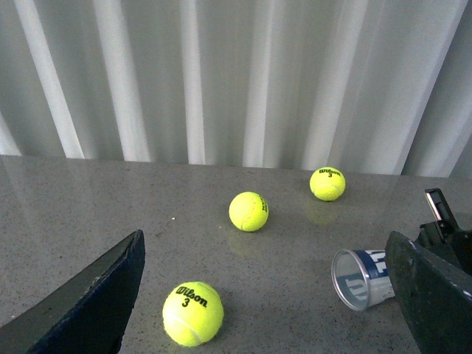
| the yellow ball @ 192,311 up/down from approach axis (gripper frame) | 0.206 meters down |
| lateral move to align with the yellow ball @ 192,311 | 0.054 meters left |
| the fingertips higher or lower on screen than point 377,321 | higher |
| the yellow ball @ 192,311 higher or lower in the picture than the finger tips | lower |
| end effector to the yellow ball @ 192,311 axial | 0.124 meters |
